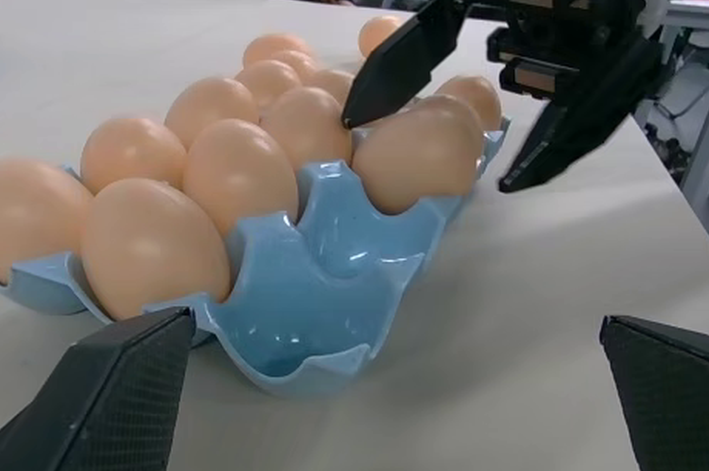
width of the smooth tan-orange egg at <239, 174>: 3.4 cm.
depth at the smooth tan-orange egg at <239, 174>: 18.5 cm.
